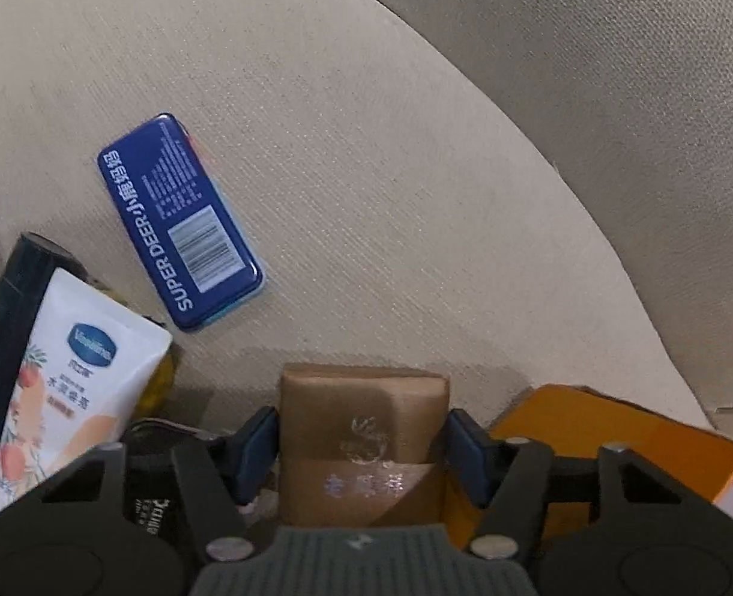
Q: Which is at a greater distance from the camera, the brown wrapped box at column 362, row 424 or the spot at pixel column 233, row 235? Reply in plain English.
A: For the brown wrapped box at column 362, row 424 versus the spot at pixel column 233, row 235, the deeper object is the spot at pixel column 233, row 235.
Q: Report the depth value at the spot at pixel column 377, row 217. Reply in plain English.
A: The spot at pixel column 377, row 217 is at a depth of 23 cm.
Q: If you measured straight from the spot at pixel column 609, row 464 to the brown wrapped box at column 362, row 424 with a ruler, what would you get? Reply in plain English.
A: The Euclidean distance from the spot at pixel column 609, row 464 to the brown wrapped box at column 362, row 424 measures 7 cm.
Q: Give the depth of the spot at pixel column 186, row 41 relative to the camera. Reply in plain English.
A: From the viewpoint of this photo, the spot at pixel column 186, row 41 is 22 cm away.
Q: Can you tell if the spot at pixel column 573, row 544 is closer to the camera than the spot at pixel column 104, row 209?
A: Yes
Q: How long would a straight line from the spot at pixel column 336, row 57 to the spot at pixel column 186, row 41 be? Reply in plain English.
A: Measured point to point, the spot at pixel column 336, row 57 and the spot at pixel column 186, row 41 are 9 cm apart.
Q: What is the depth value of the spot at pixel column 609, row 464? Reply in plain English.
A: The spot at pixel column 609, row 464 sits 8 cm from the camera.
